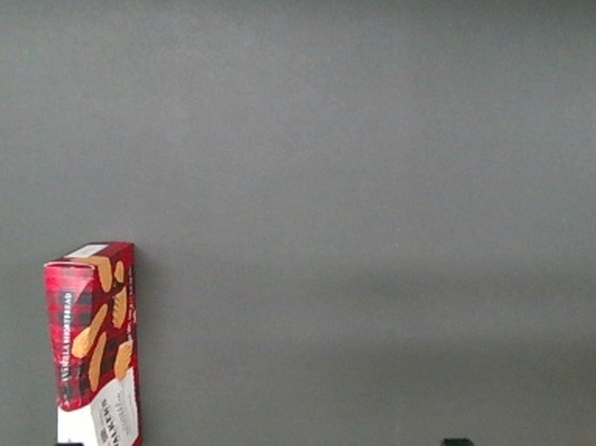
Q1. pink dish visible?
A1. No.

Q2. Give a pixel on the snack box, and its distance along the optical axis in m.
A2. x=94, y=345, 0.468 meters

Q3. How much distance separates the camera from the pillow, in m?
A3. I can't find the pillow in this picture.

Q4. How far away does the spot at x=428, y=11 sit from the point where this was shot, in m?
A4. Approximately 0.525 meters.

